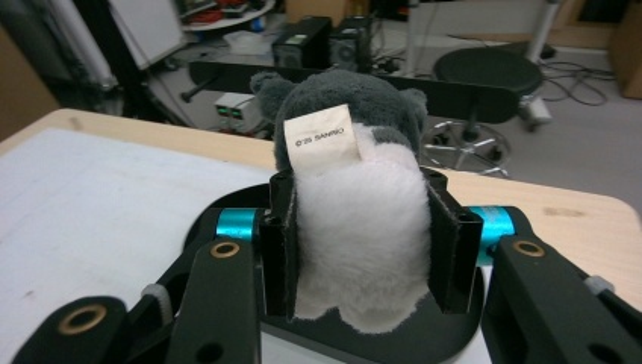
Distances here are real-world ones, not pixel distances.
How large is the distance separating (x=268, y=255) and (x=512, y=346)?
5.5cm

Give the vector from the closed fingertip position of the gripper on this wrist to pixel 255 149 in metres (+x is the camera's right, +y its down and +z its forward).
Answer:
(-0.113, -0.058, 0.414)

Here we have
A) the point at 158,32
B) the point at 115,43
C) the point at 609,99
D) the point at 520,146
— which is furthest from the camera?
the point at 158,32

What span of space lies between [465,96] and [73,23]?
2124 millimetres

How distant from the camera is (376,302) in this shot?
3.51 inches

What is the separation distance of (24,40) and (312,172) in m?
2.620

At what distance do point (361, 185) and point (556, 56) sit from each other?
2500 millimetres

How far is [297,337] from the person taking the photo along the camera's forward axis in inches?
10.67

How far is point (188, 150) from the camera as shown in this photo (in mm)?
543

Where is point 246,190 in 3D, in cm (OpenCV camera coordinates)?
(-8.7, 1.0, 38.7)

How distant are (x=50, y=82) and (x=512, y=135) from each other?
2765 mm

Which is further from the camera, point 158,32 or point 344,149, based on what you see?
point 158,32

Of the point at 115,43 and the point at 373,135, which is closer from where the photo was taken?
the point at 373,135

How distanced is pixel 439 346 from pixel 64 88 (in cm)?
271.9

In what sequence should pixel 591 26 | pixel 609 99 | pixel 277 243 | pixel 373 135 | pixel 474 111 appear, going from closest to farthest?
pixel 277 243
pixel 373 135
pixel 474 111
pixel 609 99
pixel 591 26

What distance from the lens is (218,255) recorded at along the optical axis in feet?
0.217

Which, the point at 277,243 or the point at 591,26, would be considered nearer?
the point at 277,243

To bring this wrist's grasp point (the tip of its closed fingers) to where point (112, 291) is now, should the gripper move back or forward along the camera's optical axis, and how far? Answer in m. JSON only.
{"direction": "forward", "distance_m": 0.230}

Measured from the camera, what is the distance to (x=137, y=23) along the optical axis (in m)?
2.102

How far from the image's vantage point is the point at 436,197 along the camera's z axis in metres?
0.085

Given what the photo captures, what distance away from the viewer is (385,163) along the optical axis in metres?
0.090

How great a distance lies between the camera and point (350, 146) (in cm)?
9.1

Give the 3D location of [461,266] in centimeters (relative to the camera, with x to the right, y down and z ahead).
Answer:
(3.3, 2.0, 7.6)

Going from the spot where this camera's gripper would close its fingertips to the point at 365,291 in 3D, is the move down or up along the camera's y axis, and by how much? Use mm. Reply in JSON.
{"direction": "down", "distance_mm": 23}

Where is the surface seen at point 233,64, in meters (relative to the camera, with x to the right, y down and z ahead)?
(-0.067, -0.091, 0.255)

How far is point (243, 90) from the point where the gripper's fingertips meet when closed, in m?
0.190

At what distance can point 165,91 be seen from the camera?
2173 mm
